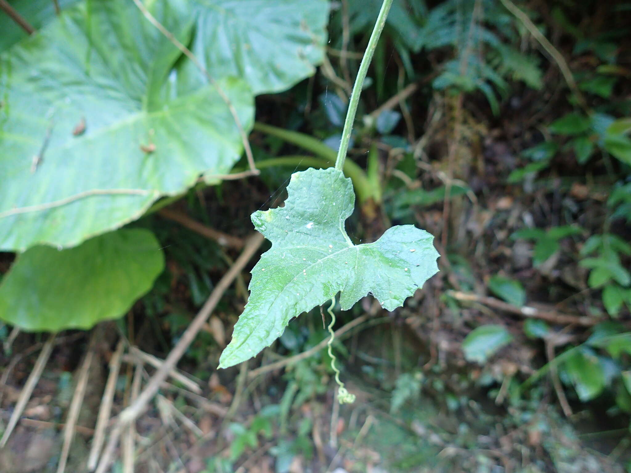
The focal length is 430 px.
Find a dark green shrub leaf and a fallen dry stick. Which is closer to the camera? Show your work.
Dark green shrub leaf: at (323, 262), depth ≈ 23.7 cm
Fallen dry stick: at (526, 309), depth ≈ 81.2 cm
Comparison: 23.7 < 81.2
Closer: dark green shrub leaf
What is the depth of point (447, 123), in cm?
89.7
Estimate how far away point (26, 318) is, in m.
0.743
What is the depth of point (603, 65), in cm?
82.1
